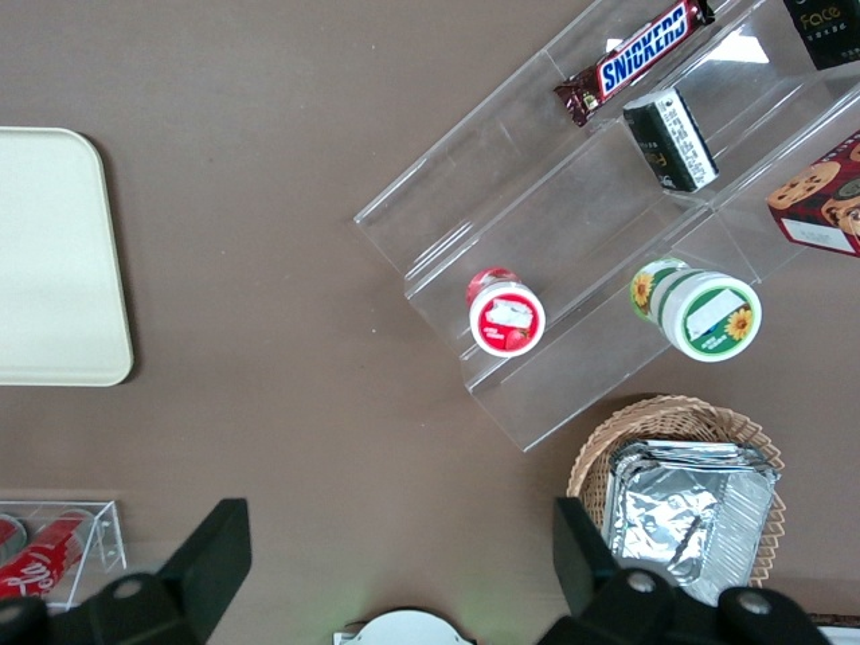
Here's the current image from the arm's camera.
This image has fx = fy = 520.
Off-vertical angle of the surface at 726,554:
51 degrees
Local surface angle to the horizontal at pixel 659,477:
21 degrees
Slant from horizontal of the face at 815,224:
88 degrees
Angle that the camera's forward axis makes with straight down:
17 degrees
